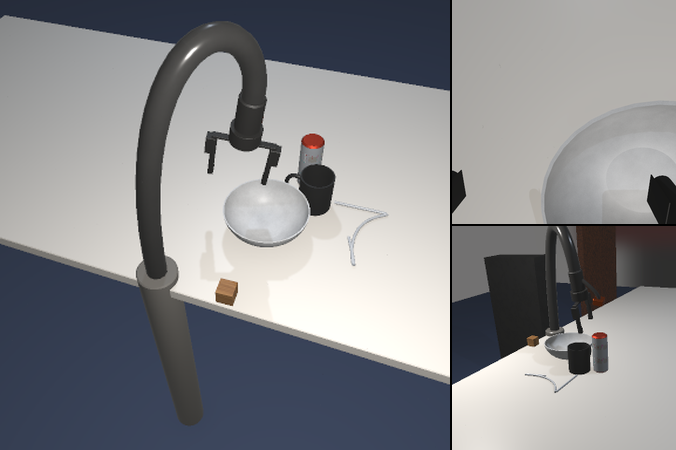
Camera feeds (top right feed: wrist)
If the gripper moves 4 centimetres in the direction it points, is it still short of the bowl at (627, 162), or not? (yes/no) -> Yes.
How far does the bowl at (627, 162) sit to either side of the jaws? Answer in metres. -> Around 0.069 metres right.
